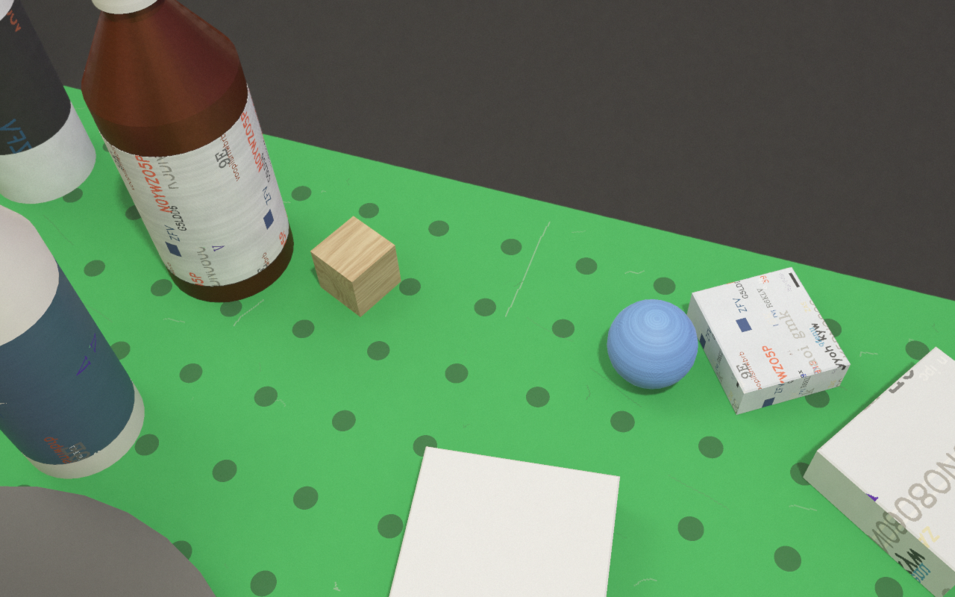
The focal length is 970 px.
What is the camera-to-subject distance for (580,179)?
4.614 feet

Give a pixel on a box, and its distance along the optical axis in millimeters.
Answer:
(766, 340), 464 millimeters

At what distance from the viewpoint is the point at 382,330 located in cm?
50.2

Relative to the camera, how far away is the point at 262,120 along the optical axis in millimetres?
1504

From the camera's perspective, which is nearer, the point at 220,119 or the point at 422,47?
the point at 220,119

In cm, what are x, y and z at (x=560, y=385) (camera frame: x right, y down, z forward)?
(4.1, 4.3, 47.9)

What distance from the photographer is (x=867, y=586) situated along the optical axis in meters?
0.415

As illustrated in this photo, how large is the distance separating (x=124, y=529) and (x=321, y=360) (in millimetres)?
122

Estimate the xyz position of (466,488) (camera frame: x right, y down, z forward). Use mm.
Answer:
(-5, 81, 417)

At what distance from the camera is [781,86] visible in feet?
4.929

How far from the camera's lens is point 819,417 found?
46.3 cm

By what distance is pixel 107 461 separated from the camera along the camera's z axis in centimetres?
45.9

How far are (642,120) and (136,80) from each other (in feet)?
3.773

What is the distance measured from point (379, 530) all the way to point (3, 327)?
179 millimetres

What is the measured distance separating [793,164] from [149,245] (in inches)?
42.84

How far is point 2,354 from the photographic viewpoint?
377 mm

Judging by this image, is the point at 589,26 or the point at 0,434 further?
the point at 589,26
